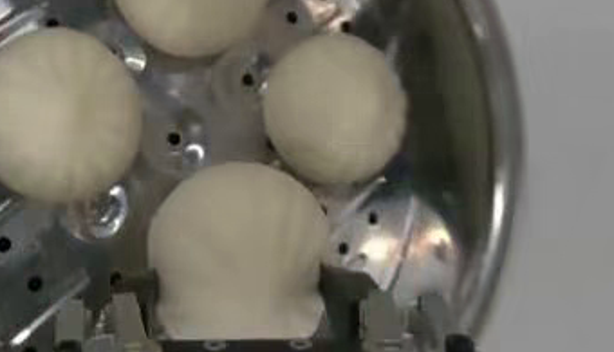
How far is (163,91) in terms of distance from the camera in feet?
0.960

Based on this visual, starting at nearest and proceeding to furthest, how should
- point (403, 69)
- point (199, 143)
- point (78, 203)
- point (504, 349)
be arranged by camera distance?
point (78, 203) → point (199, 143) → point (403, 69) → point (504, 349)

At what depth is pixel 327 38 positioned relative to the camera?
300mm

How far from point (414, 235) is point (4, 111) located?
8.30 inches

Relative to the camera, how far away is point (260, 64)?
0.316 m

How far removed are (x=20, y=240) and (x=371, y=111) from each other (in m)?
0.173

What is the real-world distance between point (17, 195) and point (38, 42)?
0.073 metres

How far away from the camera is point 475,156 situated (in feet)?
0.978

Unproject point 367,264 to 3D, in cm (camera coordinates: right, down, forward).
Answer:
(3.0, 4.5, 31.9)

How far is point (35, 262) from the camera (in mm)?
259

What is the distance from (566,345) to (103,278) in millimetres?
385

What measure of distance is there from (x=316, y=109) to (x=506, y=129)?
0.087 m

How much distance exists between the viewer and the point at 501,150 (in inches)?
11.33

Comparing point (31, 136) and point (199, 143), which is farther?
point (199, 143)

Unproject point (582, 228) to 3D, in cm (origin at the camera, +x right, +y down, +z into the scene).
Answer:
(22.1, 4.2, 52.4)

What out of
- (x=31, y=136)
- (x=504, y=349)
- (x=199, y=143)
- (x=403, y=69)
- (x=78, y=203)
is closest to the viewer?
(x=31, y=136)

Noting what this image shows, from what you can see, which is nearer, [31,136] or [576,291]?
[31,136]

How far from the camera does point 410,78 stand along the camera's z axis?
1.092 feet

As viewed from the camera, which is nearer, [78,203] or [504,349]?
[78,203]

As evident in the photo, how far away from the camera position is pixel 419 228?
324 millimetres

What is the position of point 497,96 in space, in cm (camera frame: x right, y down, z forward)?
(8.7, -3.7, 29.2)

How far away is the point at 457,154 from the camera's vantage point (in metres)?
0.310

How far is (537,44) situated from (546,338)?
23.6cm
